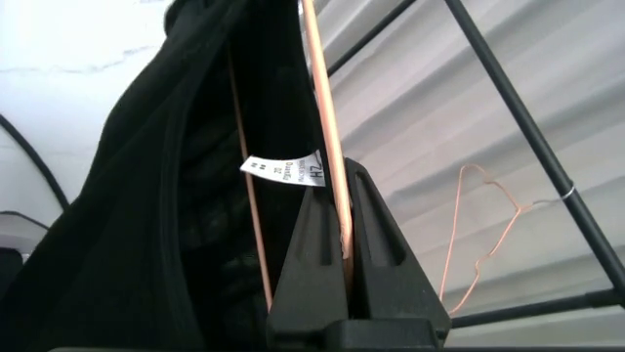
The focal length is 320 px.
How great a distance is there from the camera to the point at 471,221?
1238mm

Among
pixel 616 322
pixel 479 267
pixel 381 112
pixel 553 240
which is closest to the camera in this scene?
pixel 616 322

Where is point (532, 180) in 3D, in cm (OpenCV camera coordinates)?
(77.2, 1.3, 107.8)

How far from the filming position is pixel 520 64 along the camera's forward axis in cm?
112.3

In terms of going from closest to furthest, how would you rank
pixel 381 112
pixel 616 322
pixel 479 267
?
pixel 616 322 < pixel 479 267 < pixel 381 112

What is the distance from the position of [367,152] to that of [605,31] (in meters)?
0.974

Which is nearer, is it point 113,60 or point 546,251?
point 546,251

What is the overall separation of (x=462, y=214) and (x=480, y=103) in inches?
17.53

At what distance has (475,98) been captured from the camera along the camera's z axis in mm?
1244

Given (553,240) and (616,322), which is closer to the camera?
(616,322)

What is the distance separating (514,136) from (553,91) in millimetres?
182

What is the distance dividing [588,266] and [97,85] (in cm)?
180.6

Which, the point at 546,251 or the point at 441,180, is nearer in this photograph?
the point at 546,251

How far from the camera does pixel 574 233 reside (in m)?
0.966

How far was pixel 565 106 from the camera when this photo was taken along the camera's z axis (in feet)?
3.312

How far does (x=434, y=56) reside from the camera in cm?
133.9

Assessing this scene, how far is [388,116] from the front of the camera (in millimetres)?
1518

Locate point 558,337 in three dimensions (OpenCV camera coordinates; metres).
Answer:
(0.768, 0.497, 0.959)

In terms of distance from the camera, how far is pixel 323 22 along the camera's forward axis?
169.5cm

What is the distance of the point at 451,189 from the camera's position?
1.302m

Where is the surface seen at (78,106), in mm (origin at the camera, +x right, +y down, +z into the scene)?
(-836, -256, 1132)

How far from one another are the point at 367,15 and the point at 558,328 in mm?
1504

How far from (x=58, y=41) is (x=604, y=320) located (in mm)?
2048
